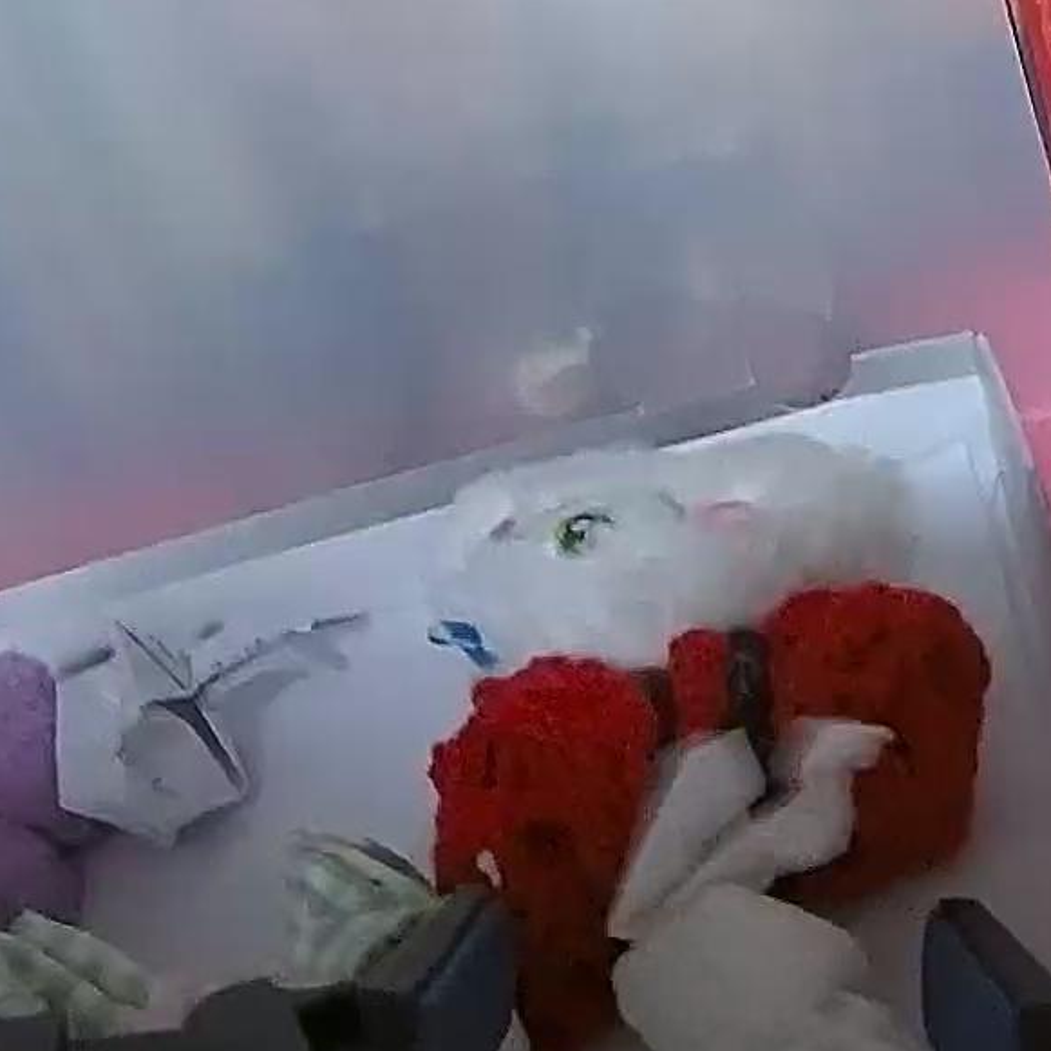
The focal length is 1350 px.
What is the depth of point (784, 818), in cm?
17.3
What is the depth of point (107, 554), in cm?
33.2
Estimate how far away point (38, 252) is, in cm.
30.5
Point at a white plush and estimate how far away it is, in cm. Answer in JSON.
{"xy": [599, 552], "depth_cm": 22.7}
